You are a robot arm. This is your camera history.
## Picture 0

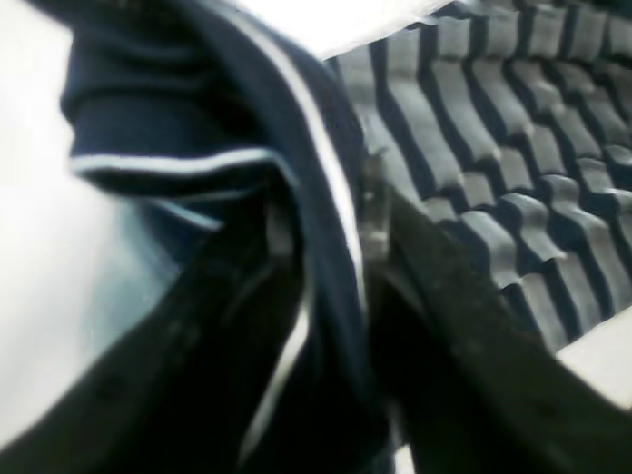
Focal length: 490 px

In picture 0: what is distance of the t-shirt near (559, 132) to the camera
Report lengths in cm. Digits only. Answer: 25.8
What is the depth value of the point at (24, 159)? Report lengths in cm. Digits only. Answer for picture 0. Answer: 21.2
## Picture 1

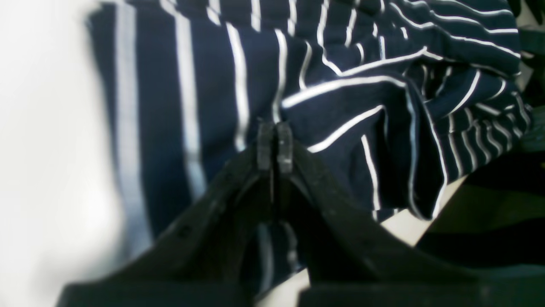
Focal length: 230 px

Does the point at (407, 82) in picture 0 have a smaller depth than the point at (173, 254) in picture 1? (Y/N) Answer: N
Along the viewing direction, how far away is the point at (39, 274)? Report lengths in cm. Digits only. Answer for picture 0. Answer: 21.0
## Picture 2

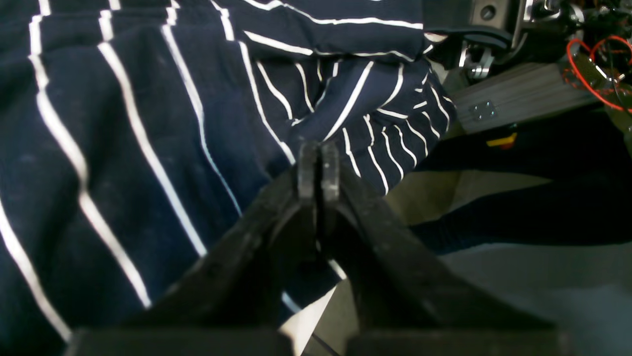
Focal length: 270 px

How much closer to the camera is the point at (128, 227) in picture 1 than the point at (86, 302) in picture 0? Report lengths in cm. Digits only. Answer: 10.0
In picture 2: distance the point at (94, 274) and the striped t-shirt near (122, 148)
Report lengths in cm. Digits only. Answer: 5.4
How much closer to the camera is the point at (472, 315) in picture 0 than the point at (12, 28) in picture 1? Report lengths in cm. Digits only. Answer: 3.6
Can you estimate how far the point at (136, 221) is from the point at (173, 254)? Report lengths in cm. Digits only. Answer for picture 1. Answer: 7.9
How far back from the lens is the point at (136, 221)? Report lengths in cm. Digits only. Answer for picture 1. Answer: 11.7
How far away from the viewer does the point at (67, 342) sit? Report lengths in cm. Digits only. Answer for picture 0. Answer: 21.3
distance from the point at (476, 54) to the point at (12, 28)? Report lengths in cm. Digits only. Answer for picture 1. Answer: 33.9
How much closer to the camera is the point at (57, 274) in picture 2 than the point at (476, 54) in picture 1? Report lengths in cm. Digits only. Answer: 11.4
